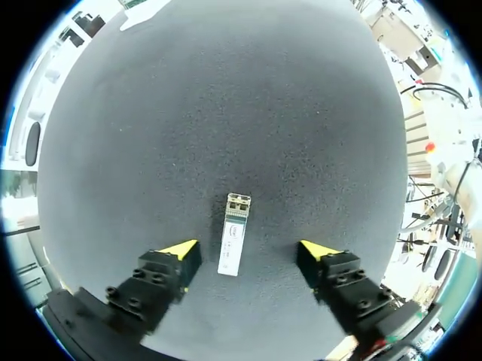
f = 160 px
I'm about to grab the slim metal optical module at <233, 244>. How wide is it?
roughly 1.4 centimeters
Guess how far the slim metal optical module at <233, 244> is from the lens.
Roughly 9.3 centimeters from the viewpoint.
